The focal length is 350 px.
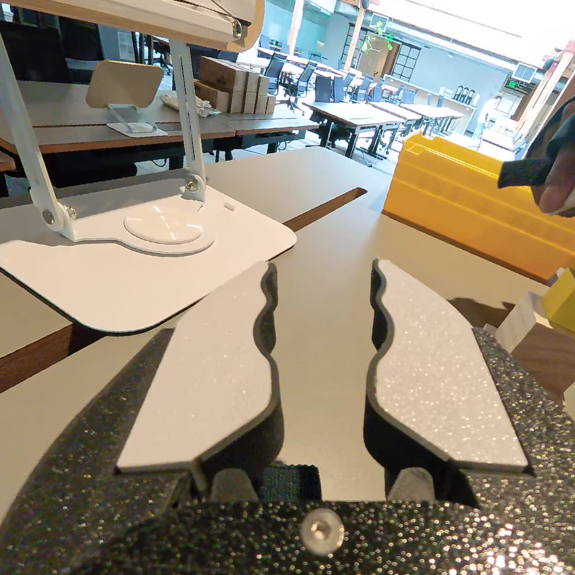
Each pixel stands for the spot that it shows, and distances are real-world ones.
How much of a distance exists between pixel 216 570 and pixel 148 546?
1.0 centimetres

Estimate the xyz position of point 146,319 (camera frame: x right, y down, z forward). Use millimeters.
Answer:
(-87, 22, 235)

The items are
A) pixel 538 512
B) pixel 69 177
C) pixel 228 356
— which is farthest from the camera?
pixel 69 177

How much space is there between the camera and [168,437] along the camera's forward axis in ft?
0.226

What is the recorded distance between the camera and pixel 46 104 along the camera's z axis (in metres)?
1.747

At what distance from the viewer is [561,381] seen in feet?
0.608

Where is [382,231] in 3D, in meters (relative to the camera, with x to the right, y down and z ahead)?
(0.132, -0.073, 0.459)

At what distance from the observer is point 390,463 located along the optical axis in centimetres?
7.1

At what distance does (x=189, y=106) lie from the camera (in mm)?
345

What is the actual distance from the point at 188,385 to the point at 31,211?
0.296 meters

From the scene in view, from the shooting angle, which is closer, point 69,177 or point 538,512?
point 538,512

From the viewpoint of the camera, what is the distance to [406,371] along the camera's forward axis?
7.8 centimetres

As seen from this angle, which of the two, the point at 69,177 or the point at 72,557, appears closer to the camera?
the point at 72,557

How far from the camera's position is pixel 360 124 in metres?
3.511

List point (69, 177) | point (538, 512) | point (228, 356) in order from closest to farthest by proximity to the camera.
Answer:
point (538, 512), point (228, 356), point (69, 177)

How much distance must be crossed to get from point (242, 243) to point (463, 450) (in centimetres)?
29.7

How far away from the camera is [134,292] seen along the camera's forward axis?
0.253 m

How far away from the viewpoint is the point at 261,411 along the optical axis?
0.236 feet

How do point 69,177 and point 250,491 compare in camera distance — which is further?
point 69,177

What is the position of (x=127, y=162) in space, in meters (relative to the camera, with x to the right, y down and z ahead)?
(-0.729, -0.580, 1.755)

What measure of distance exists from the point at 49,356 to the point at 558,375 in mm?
297

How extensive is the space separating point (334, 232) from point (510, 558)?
0.394 m
